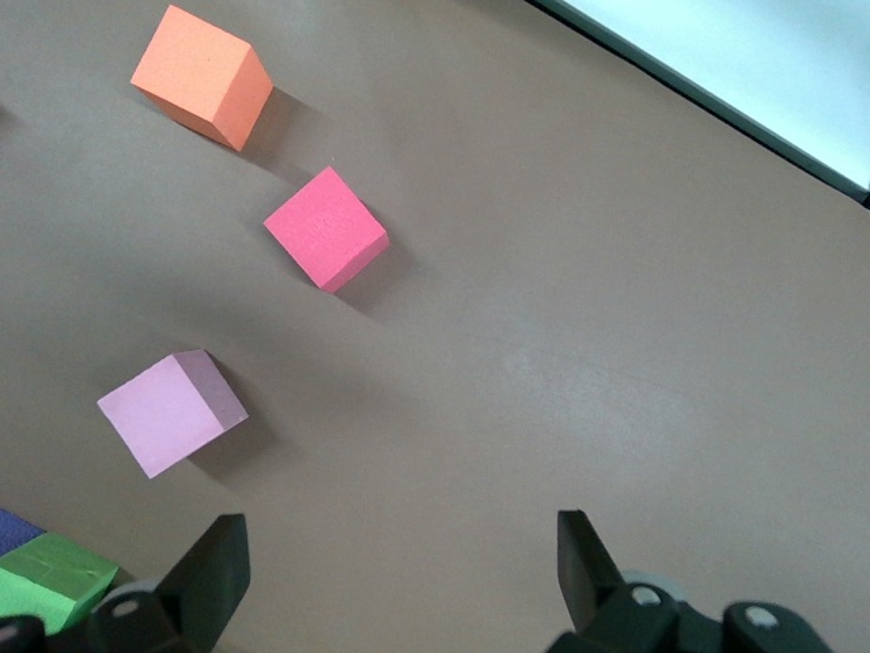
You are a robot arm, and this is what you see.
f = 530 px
Operator: Compared to the purple block near 180,404, is the orange block near 200,74 down or up on screen?
Robot: Up.
Operator: In the image, does the green block near 52,578 appear up or down from the purple block near 180,404?
Robot: Down.
Operator: Does the orange block near 200,74 appear to the left or to the right of the green block near 52,578 in the frame?
Robot: Right.
Operator: Say left or right: where is the gripper relative to the purple block near 180,404 in the picture?
Robot: Right.
